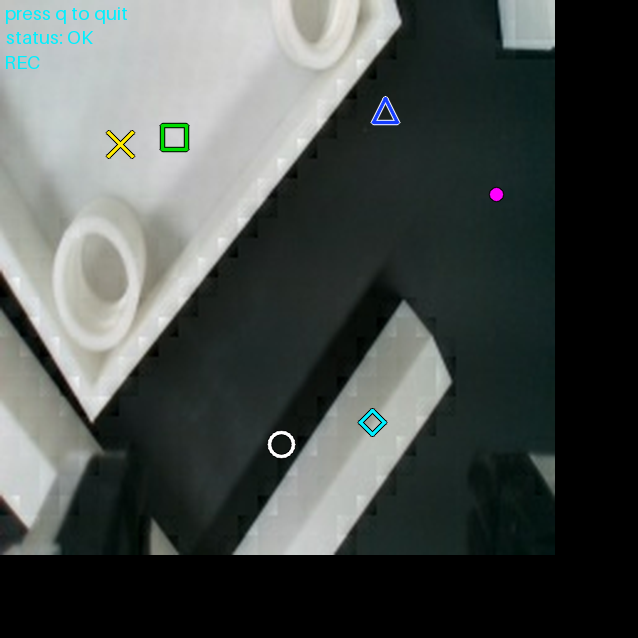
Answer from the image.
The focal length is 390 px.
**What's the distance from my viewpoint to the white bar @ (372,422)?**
0.196 m

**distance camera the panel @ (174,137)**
0.179 m

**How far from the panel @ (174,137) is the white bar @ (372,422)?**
0.123 m

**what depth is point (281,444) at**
0.221 m

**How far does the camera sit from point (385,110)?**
0.199 m

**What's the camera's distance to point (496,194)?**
0.221 m

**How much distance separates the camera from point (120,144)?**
0.175 m

